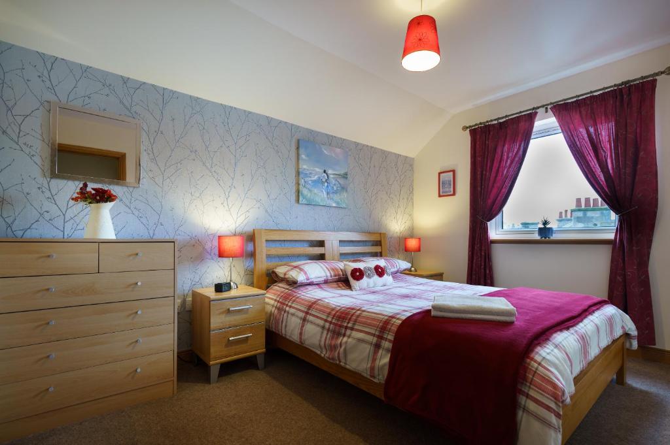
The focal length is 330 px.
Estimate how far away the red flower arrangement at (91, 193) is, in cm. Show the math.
Opposite edges: (75, 191), (117, 198)
Actual span ≈ 27.1 cm
Span in pixels = √((117 - 75)² + (198 - 191)²) = 43 px
Depth = focal length · actual span / span in pixels = 330 · 27.1 / 43 = 208.0 cm
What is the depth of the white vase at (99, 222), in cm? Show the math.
Opposite edges: (99, 203), (99, 239)
Actual span ≈ 22.9 cm
Span in pixels = 239 - 203 = 36 px
Depth = focal length · actual span / span in pixels = 330 · 22.9 / 36 = 209.9 cm
